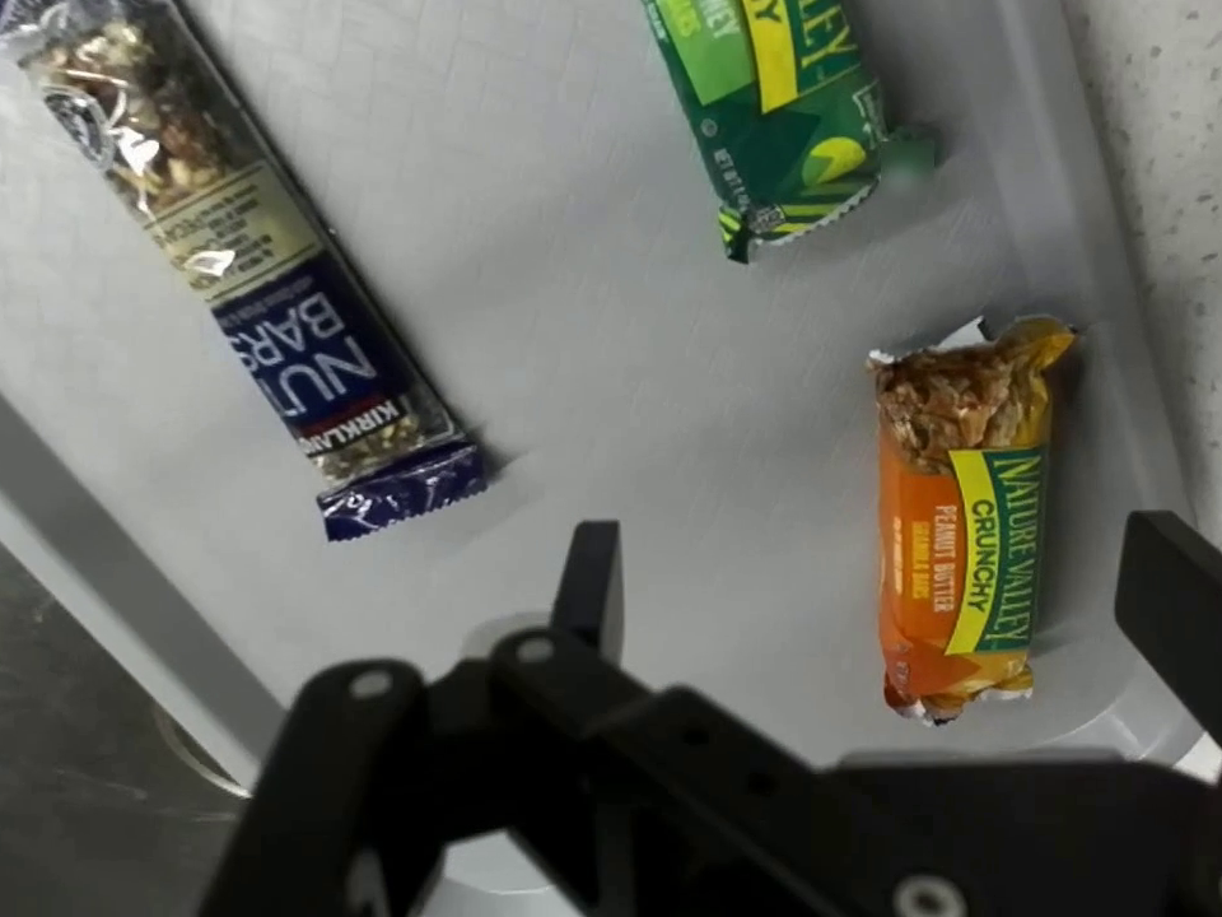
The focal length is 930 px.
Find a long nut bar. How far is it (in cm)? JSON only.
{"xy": [243, 242], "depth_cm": 21.5}
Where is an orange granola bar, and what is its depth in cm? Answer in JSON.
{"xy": [964, 549], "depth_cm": 24.3}
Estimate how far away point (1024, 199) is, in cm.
22.1
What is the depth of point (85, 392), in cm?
25.6
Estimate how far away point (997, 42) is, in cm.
20.2
